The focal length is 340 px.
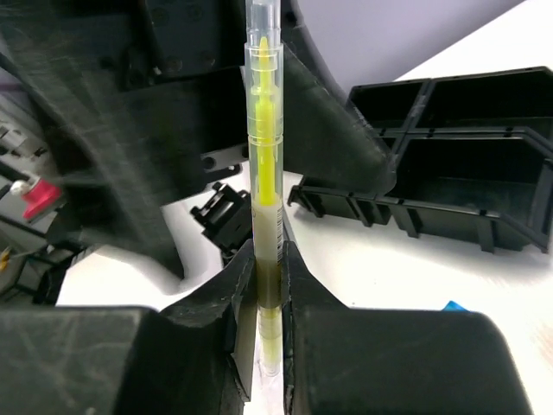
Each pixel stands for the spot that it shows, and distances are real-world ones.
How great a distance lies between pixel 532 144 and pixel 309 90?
372 millimetres

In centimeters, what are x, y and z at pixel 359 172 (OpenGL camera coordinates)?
(2.5, 1.1, -11.5)

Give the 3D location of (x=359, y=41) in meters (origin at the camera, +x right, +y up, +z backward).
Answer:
(0.154, 0.331, -0.683)

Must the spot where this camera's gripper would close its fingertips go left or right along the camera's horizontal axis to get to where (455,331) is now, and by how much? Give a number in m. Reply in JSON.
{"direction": "right", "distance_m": 0.022}

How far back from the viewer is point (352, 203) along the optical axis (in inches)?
18.33

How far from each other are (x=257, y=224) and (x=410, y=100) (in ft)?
1.745

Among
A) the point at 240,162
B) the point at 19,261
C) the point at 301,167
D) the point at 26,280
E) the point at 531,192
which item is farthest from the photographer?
the point at 26,280

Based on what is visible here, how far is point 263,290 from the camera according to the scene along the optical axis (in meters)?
0.123

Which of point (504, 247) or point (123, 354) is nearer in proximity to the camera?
point (123, 354)

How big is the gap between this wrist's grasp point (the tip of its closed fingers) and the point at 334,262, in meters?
0.359

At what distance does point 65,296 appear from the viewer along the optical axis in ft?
2.625

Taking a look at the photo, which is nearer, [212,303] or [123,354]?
[123,354]

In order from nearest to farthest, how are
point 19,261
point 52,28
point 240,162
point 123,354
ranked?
point 123,354 → point 52,28 → point 240,162 → point 19,261

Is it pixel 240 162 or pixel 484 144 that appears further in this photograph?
pixel 484 144

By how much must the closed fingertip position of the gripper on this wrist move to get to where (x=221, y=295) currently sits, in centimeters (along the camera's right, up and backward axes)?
(-1.0, -0.4, 6.3)

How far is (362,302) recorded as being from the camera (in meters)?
0.434

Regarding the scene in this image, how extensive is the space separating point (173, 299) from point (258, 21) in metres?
0.604

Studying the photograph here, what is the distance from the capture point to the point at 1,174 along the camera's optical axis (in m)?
1.180

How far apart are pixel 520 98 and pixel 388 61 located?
1.055 feet

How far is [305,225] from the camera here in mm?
567

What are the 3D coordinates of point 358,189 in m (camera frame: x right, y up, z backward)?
(0.026, 0.005, -0.119)

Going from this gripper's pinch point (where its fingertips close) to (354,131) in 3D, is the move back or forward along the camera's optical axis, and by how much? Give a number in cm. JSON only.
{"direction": "back", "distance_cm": 3.7}

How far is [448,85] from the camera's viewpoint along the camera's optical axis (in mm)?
500

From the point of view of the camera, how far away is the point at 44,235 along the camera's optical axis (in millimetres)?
1627

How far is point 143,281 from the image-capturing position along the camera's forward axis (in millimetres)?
689

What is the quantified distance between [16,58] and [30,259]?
303.2cm

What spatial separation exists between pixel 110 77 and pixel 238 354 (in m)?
0.113
